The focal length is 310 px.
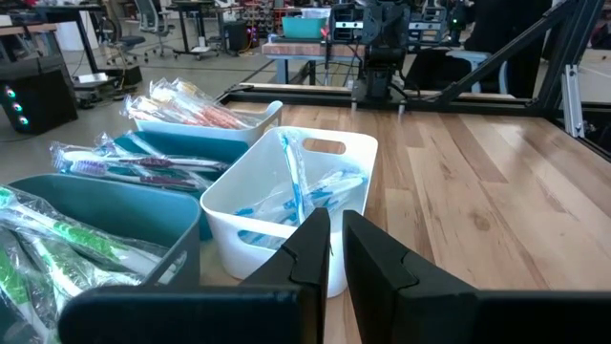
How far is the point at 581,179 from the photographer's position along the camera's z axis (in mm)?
420

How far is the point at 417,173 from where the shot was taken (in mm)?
428

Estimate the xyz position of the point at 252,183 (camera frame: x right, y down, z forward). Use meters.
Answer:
(-0.066, 0.012, 0.371)

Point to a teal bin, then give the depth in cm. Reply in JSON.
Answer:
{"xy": [124, 206], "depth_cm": 29.8}

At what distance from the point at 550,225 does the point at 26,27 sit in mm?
3889

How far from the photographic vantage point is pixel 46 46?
3.027 meters

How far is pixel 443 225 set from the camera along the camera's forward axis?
0.336 m

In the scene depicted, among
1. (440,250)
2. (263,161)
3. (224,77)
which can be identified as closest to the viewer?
(440,250)

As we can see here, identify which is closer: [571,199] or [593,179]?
[571,199]

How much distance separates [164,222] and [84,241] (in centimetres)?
6.6

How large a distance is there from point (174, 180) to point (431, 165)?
0.346 m

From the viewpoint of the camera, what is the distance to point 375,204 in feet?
1.203

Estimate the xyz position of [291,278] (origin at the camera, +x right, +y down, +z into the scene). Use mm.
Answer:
(-3, 21, 61)

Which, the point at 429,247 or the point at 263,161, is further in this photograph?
the point at 263,161

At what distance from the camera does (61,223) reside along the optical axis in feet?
0.837

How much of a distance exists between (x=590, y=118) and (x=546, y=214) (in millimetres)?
481

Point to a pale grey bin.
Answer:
[263,117]

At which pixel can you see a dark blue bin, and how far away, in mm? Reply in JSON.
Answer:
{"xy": [191, 148], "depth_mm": 424}

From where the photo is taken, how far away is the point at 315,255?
0.233ft

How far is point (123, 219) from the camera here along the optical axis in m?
0.305
